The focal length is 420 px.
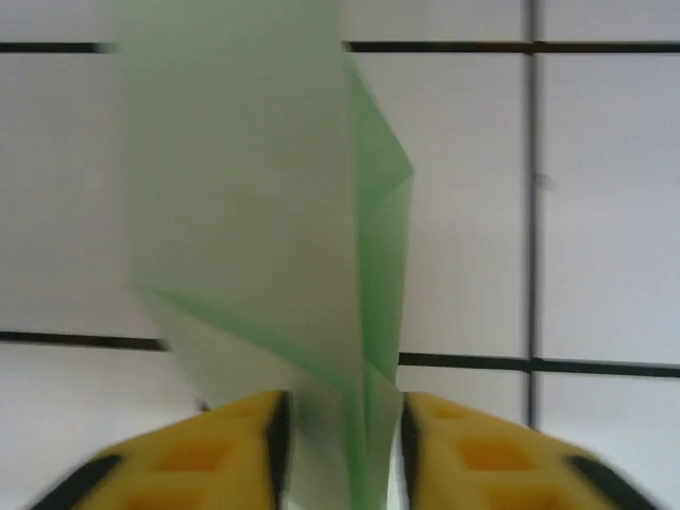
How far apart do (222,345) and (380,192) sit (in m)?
0.069

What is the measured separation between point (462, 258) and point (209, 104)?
95mm

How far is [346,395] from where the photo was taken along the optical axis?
0.126 meters

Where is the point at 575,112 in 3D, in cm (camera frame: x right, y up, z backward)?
(7.5, 4.6, -13.1)

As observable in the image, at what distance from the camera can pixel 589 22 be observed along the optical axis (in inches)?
5.22

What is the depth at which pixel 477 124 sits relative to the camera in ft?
0.435

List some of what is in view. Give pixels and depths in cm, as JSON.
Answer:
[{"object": "folded green paper", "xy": [255, 213], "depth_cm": 13.2}]

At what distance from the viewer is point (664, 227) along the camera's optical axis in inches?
4.97

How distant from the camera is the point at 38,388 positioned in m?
0.136

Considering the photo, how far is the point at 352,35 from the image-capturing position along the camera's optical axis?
13.8 centimetres

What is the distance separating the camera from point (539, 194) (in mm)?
130

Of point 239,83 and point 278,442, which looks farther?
point 239,83

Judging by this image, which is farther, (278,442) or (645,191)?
(645,191)

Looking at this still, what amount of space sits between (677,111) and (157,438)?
166 mm

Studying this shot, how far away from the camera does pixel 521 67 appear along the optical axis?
0.437 feet

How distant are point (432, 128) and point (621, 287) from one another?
7.5cm

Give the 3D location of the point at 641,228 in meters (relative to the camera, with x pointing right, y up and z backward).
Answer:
(0.092, 0.009, -0.127)

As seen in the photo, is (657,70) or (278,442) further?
(657,70)
